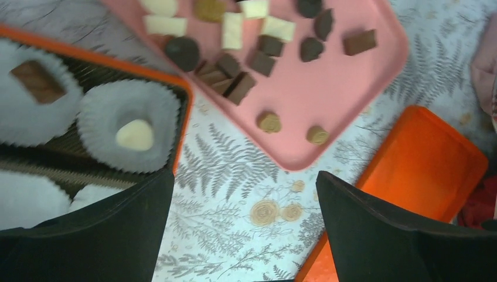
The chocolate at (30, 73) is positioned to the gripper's left.
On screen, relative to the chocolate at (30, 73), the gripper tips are lower.
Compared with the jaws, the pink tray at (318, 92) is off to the right.
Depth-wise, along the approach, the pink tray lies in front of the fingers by 16.2 centimeters.
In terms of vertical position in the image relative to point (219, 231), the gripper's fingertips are further up.
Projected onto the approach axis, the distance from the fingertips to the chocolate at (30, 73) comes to 10.0 centimeters.
